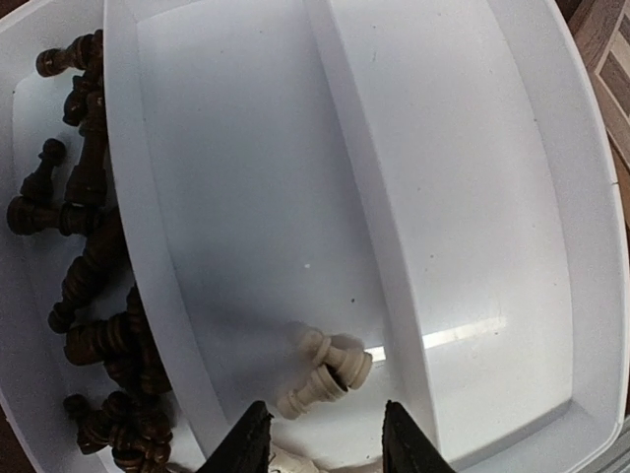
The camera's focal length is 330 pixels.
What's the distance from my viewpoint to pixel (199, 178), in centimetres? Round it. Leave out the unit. 12
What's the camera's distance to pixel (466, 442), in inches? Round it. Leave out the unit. 5
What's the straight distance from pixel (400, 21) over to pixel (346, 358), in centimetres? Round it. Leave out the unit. 15
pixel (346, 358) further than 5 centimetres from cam yes
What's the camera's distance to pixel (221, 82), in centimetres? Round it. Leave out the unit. 12
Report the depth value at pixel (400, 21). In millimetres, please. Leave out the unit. 126
